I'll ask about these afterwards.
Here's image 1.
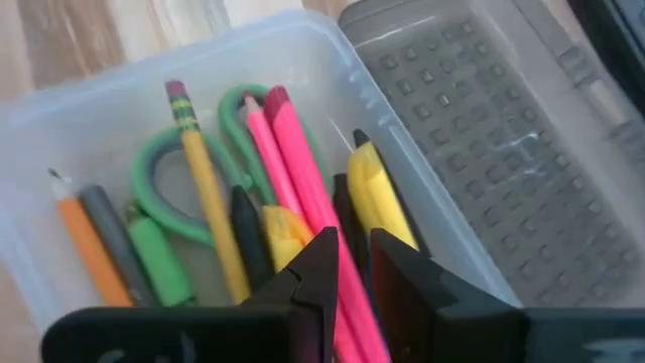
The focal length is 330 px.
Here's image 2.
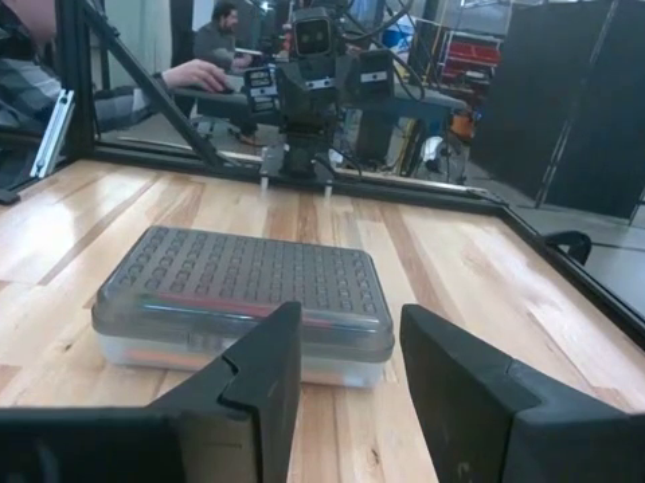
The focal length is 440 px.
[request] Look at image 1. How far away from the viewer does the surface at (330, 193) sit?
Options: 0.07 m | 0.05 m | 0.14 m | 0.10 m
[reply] 0.14 m
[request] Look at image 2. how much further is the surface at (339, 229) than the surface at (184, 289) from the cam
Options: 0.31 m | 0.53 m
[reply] 0.31 m
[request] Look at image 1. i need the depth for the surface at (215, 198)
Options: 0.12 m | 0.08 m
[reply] 0.12 m
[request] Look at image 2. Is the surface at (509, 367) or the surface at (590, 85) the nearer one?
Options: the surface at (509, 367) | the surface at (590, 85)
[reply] the surface at (509, 367)
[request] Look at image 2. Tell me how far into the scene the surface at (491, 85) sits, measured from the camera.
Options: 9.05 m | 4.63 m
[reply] 4.63 m
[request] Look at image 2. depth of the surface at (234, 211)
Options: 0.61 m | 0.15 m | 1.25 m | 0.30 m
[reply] 0.61 m
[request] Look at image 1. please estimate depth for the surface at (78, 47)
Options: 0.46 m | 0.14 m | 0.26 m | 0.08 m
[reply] 0.14 m
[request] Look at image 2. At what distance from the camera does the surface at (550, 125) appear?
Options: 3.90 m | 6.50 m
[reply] 3.90 m
